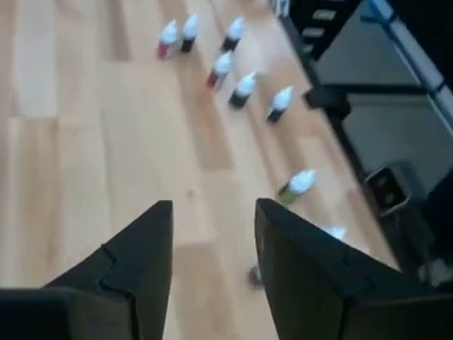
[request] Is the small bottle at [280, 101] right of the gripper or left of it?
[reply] right
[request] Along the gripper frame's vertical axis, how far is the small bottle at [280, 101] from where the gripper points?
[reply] down by 0.038 metres
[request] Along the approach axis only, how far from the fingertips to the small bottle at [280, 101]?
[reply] 0.327 metres
